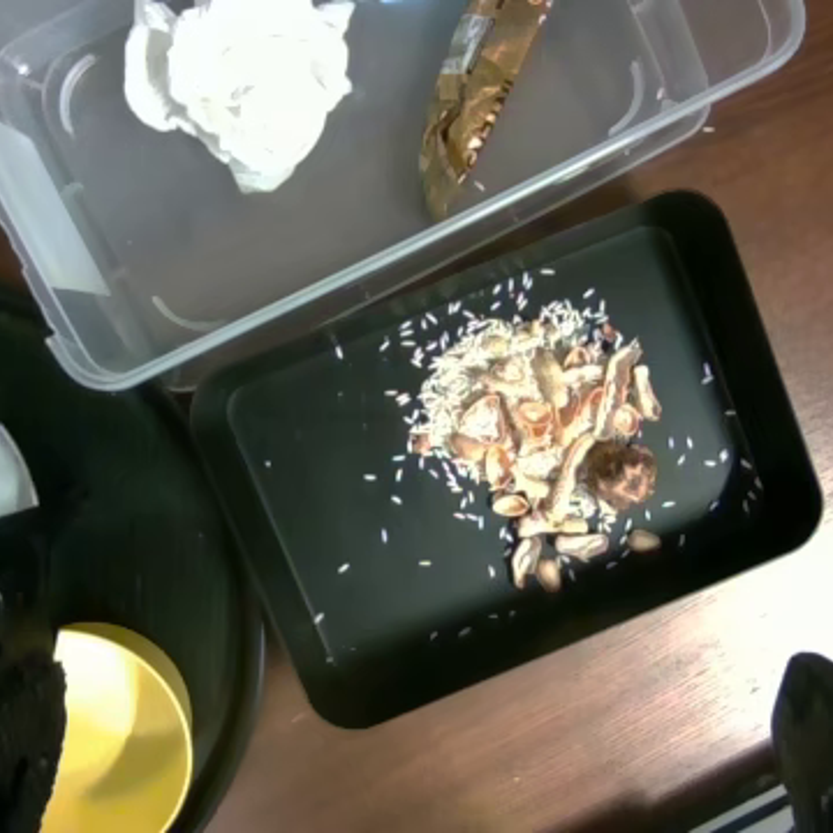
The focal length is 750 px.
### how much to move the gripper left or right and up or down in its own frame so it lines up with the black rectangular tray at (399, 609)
Shift 1.0 cm left and 18.8 cm down.

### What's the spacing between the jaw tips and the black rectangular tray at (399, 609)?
Looks like 31.1 cm.

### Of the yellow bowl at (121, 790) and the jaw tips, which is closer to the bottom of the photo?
The yellow bowl at (121, 790) is closer to the bottom edge than the jaw tips.

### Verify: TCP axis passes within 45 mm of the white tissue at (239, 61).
No.

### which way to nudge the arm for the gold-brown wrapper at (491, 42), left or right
Going by the photo, right.

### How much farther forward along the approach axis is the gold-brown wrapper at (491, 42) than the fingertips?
32.2 cm or so.

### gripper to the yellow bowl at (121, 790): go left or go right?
That's left.

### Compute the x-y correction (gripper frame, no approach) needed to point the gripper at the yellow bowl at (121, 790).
Shift 15.2 cm left and 26.3 cm down.

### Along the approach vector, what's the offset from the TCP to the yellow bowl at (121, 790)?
19.5 cm from the fingertips.

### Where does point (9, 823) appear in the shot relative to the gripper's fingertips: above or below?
Point (9, 823) appears below the gripper's fingertips in the shot.

